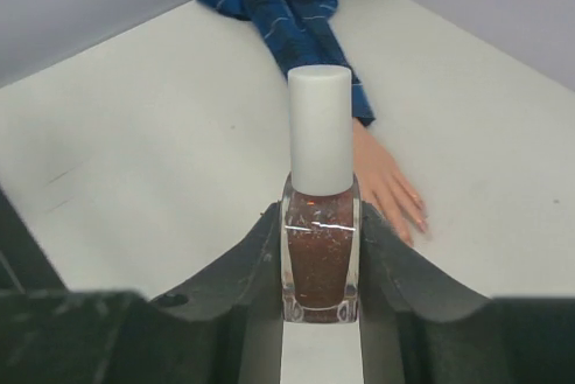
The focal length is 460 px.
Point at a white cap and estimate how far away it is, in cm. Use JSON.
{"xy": [321, 124], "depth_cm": 11.0}
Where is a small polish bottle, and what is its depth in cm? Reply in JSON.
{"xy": [321, 203], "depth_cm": 11.7}
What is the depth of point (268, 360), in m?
0.097
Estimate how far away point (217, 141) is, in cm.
61.8
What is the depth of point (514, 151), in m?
0.620
